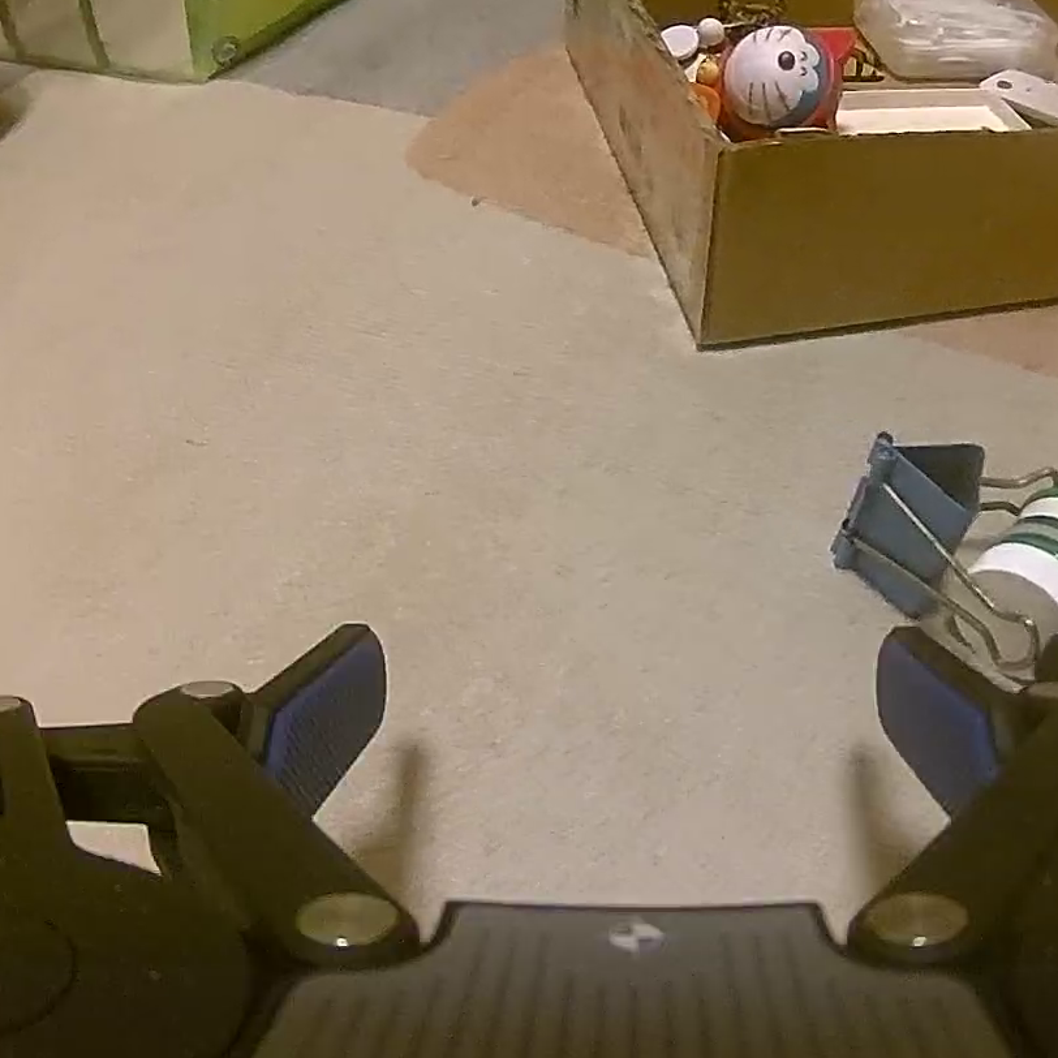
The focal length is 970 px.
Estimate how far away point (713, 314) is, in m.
0.264
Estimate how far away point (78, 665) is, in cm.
19.2
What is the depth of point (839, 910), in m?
0.164
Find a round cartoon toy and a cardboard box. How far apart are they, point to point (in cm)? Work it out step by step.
Round cartoon toy: at (778, 76), depth ≈ 31.5 cm
Cardboard box: at (786, 235), depth ≈ 24.8 cm
Difference in the image plane ≈ 6.8 cm
Depth difference = 31.5 − 24.8 = 6.7 cm
Straight-line distance = √(difference in the image plane² + depth difference²) = √(6.8² + 6.7²) = 9.5 cm
